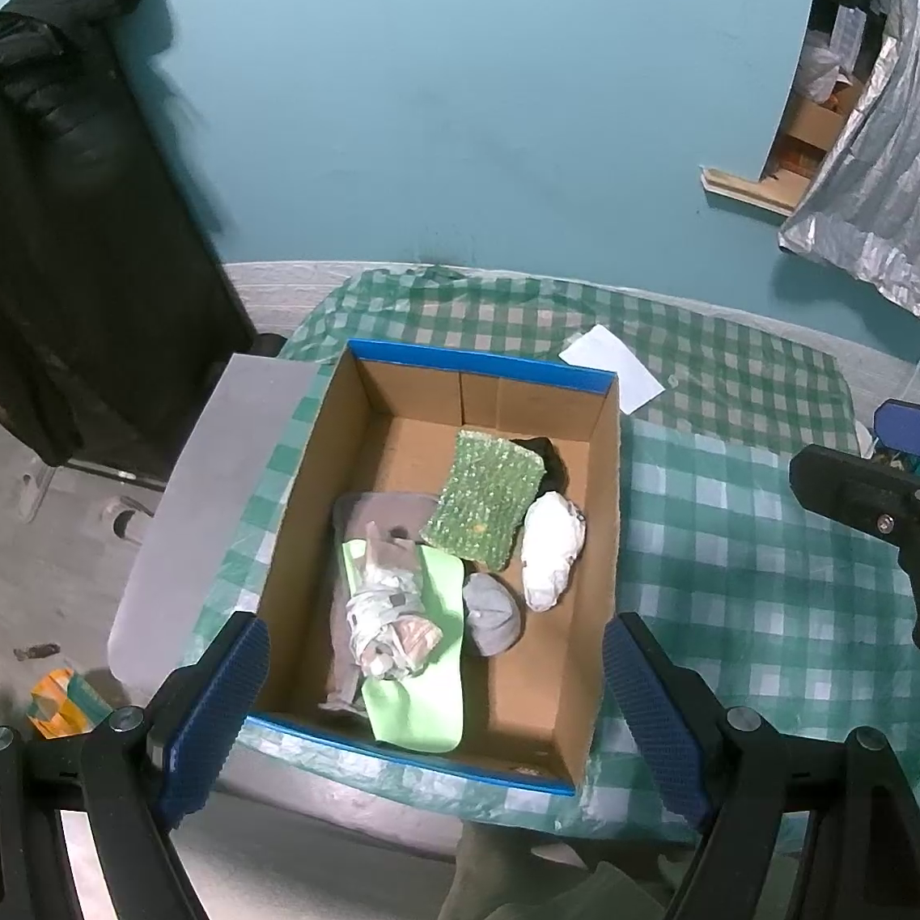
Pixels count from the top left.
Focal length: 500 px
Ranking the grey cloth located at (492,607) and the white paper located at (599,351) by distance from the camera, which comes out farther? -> white paper
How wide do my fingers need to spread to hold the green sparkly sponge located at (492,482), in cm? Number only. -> 7.1
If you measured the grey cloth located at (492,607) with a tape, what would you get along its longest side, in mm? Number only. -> 64
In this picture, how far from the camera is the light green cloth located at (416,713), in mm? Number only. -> 314
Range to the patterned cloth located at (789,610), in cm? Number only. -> 37.8
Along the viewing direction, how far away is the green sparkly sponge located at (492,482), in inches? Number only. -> 16.3
